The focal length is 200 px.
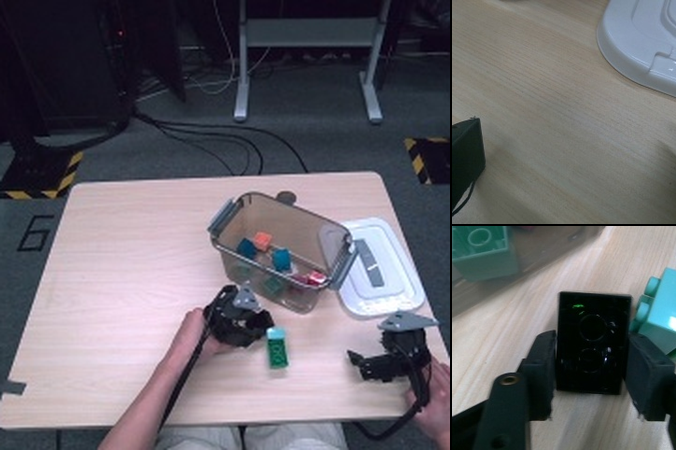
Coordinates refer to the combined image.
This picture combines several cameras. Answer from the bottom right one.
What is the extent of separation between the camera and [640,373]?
74 mm

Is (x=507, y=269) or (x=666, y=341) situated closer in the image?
(x=666, y=341)

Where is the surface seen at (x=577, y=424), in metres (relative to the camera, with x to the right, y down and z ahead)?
(0.007, 0.043, 0.101)

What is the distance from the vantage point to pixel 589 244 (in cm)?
14.2

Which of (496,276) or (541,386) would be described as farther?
(496,276)

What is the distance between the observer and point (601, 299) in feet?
0.27

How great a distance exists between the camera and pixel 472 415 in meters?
0.07

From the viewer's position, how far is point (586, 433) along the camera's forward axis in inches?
3.92

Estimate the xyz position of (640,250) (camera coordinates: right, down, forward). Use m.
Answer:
(0.053, -0.061, 0.138)

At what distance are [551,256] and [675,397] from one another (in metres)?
0.11

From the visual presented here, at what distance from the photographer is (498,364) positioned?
0.380 ft

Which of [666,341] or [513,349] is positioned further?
[513,349]

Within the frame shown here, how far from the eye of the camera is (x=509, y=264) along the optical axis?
118mm

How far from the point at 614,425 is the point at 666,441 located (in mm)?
25

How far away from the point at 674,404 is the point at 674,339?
3.2cm

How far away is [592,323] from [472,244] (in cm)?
8.1

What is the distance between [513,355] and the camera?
0.384ft
